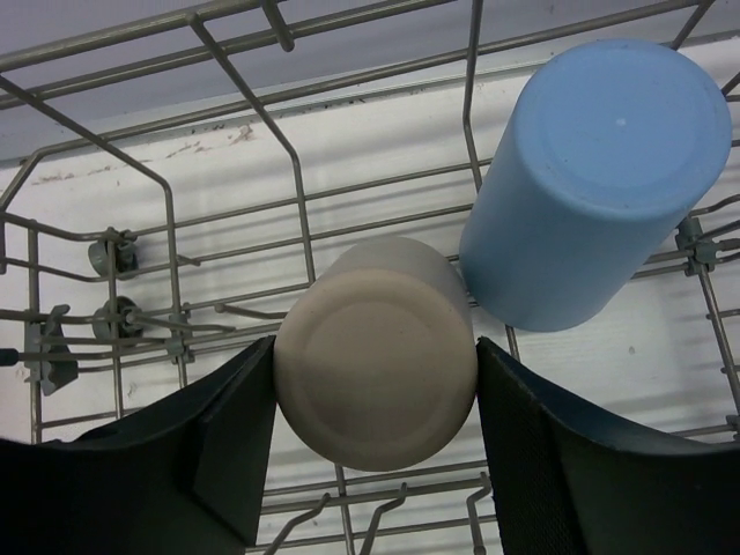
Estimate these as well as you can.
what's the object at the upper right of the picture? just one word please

cup

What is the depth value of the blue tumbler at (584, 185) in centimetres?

12.9 centimetres.

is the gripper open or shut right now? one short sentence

it's partly open, with its fingers on either side of an object.

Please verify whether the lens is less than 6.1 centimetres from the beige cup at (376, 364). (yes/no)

No.

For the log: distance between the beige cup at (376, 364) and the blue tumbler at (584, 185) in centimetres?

7.8 centimetres.

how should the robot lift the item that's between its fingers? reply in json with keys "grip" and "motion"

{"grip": "squeeze gently on both sides so it doesn't slip or deform", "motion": "lift straight up, clear of the rack wires, before moving sideways"}

